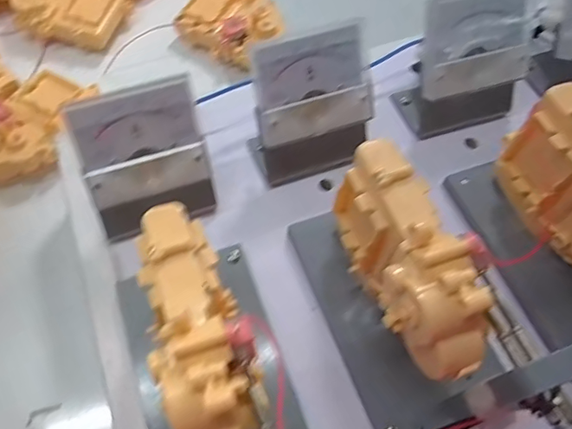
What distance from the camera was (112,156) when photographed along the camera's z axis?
0.818 ft

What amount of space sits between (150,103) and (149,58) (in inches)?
8.85

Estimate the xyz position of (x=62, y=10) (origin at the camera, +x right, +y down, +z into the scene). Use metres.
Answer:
(-0.193, -0.176, 0.421)

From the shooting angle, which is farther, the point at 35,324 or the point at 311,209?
the point at 35,324

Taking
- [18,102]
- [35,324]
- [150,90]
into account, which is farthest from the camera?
[18,102]

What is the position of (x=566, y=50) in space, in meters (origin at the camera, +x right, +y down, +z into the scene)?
(0.170, -0.101, 0.322)

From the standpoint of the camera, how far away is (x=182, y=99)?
247 millimetres

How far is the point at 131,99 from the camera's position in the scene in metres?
0.241

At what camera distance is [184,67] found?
1.474 feet

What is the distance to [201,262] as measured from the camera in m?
0.200

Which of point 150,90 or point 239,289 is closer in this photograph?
point 150,90

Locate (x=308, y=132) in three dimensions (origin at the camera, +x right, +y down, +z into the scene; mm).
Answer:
(12, -46, 286)

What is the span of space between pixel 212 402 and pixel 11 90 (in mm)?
334

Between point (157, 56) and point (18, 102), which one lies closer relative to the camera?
point (18, 102)

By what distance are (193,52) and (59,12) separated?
0.390 feet

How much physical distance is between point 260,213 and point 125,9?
10.65 inches

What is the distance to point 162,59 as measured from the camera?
17.62 inches

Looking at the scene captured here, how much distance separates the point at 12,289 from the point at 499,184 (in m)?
0.318

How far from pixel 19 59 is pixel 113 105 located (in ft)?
0.896

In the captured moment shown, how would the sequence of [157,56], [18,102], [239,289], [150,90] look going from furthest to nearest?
[157,56], [18,102], [239,289], [150,90]

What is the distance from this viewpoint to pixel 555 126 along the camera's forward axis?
25.0 cm

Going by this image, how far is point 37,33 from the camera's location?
42.3 centimetres

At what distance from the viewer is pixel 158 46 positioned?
44.7cm
